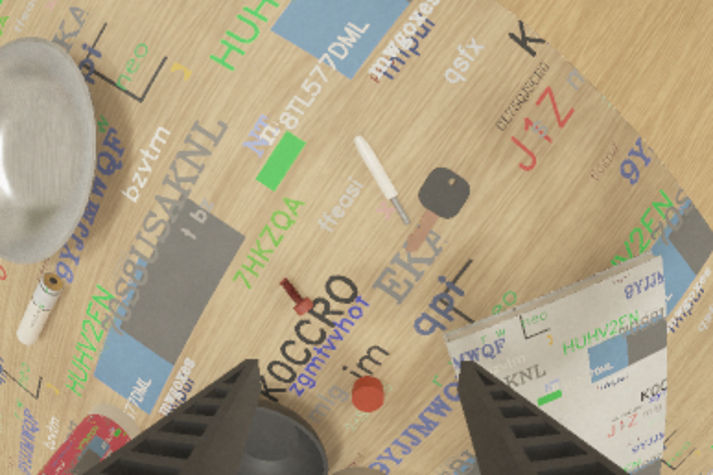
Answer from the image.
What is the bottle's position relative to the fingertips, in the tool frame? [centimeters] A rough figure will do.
left: 20, down: 11 and forward: 3

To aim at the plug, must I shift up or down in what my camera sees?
up

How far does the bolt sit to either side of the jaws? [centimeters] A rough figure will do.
left: 4

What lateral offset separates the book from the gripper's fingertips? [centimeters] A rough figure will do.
right: 15

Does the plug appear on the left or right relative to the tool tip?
right

